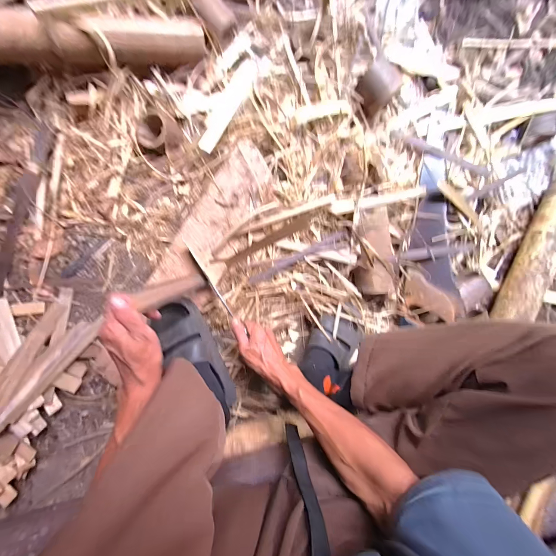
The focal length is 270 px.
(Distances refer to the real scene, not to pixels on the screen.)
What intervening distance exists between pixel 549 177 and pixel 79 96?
109.4 centimetres

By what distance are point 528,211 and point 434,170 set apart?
30.6 centimetres

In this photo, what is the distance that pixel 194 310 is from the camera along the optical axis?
1.721 ft

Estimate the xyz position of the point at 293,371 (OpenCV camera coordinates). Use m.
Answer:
(0.027, 0.159, 0.465)

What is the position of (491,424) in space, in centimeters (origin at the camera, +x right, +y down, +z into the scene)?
(25.4, 17.5, 32.4)

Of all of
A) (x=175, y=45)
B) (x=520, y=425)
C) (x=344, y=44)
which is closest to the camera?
(x=520, y=425)

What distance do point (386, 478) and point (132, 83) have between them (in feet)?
2.630

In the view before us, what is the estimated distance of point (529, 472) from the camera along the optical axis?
12.12 inches

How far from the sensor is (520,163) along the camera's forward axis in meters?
0.665

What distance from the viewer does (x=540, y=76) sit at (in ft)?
2.233

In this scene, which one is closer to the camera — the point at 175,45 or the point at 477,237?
the point at 175,45

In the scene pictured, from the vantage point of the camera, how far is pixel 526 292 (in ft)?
1.958

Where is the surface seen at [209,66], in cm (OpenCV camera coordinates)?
(-14.6, -45.0, 57.9)

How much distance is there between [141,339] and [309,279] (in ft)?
1.181

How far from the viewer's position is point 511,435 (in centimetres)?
31.4

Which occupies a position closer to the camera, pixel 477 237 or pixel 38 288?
pixel 38 288

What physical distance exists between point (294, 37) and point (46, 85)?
20.64 inches

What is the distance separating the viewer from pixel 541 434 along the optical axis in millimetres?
300

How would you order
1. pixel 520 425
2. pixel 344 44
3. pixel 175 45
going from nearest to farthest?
pixel 520 425 → pixel 175 45 → pixel 344 44

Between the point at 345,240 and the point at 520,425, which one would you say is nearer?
the point at 520,425

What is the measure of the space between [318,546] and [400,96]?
81.9 centimetres

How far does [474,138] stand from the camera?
24.42 inches

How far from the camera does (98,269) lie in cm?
57.4
